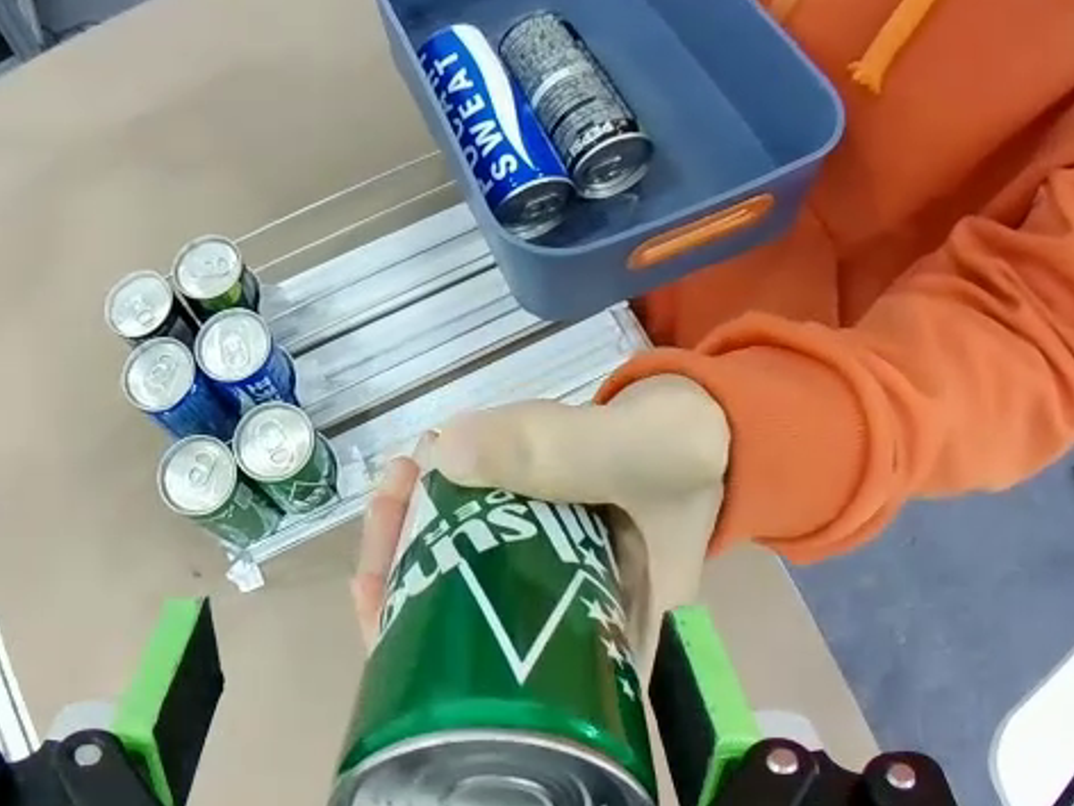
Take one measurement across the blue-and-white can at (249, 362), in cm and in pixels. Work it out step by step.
Physical size ≈ 4.8 cm
Opposite edges: (217, 385), (277, 344)
Apparent size = √((277 − 217)² + (385 − 344)²) = 73 px
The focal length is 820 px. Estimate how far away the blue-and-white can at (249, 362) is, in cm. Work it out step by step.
Distance from the camera = focal length × physical size ÷ apparent size = 820 × 4.8 ÷ 73 = 53.9 cm
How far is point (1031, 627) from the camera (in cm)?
136.3
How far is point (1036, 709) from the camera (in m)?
0.531
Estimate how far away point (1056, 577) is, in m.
1.389
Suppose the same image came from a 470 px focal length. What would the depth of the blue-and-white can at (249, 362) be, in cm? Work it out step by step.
Distance from the camera = focal length × physical size ÷ apparent size = 470 × 4.8 ÷ 73 = 30.9 cm
